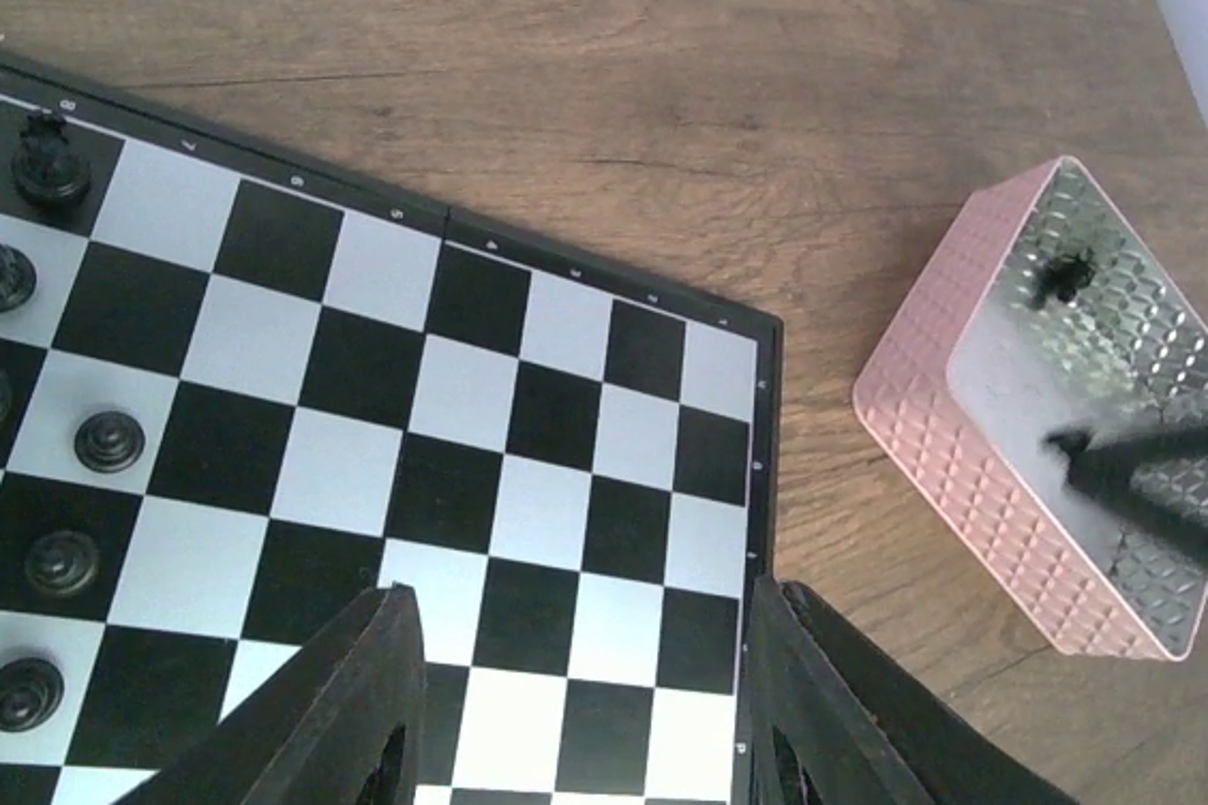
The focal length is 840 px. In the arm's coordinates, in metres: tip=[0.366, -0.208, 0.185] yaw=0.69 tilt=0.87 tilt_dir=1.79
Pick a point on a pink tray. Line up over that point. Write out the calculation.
Pink tray: pixel (971, 375)
Where the gripper would land: (315, 618)
Offset right in the image ≈ 0.298 m
Offset up in the image ≈ 0.104 m
Image right, in the arm's axes = (cos(yaw), sin(yaw)) = (cos(0.69), sin(0.69)) = (0.771, 0.637)
Image up, in the arm's axes = (-sin(yaw), cos(yaw)) = (-0.637, 0.771)
Move = offset right × image right + offset up × image up = 0.298 × (0.771, 0.637) + 0.104 × (-0.637, 0.771) = (0.164, 0.270) m
Target = tip + move = (0.366, -0.208) + (0.164, 0.270) = (0.530, 0.062) m
Length of the move = √(0.164² + 0.270²) = 0.316 m
Lined up before the move (within 0.02 m)? 0.316 ≥ 0.02, so no
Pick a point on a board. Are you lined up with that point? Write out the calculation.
Board: pixel (386, 386)
Where the gripper would land: (315, 618)
Offset right in the image ≈ 0.014 m
Offset up in the image ≈ 0.066 m
Image right, in the arm's axes = (cos(yaw), sin(yaw)) = (cos(0.69), sin(0.69)) = (0.771, 0.637)
Image up, in the arm's axes = (-sin(yaw), cos(yaw)) = (-0.637, 0.771)
Move = offset right × image right + offset up × image up = 0.014 × (0.771, 0.637) + 0.066 × (-0.637, 0.771) = (-0.031, 0.060) m
Target = tip + move = (0.366, -0.208) + (-0.031, 0.060) = (0.335, -0.148) m
Length of the move = √((-0.031)² + 0.060²) = 0.068 m
Lined up (within 0.02 m)? 0.068 ≥ 0.02, so no
